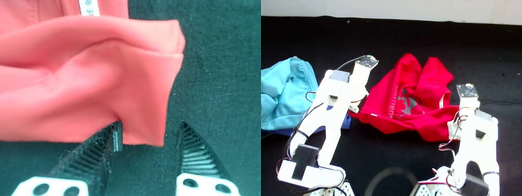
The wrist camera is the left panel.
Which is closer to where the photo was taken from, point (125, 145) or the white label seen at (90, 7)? Pretty sure it's the white label seen at (90, 7).
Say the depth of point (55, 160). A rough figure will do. The depth is 16 cm.
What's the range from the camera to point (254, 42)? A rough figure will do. It's about 13 cm away.
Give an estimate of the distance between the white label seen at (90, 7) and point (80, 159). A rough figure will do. It comes to 9 cm.
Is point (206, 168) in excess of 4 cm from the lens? yes
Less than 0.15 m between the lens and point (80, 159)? yes
